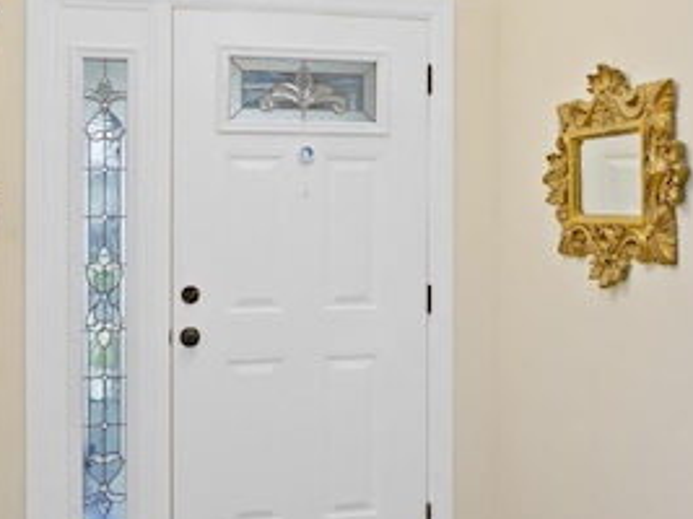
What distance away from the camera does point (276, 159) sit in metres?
3.31

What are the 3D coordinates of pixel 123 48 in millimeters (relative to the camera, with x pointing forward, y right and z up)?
(3175, -766, 724)

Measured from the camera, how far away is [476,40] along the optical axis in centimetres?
349

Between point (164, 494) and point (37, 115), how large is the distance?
53.8 inches

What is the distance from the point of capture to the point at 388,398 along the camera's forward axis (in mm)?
3422

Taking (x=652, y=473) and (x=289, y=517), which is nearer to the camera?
(x=652, y=473)

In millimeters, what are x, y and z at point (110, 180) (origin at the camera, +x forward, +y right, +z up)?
(3194, -817, 272)

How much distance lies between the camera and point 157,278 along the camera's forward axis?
3.19 metres

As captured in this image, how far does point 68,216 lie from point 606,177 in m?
1.76

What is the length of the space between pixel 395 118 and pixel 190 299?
100cm

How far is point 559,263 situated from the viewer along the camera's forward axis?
3033 millimetres

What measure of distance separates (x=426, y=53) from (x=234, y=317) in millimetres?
1213

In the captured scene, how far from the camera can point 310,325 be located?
334cm

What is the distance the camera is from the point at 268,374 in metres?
3.31

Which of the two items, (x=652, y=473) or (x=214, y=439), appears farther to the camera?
(x=214, y=439)

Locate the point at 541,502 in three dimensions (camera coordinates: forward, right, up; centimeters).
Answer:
(317, 68, -85)

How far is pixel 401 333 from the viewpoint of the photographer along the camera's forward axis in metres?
3.43

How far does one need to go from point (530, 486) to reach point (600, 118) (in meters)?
1.35

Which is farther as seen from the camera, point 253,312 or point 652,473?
point 253,312

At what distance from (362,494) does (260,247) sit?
3.26 ft

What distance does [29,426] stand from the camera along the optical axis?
10.1 feet
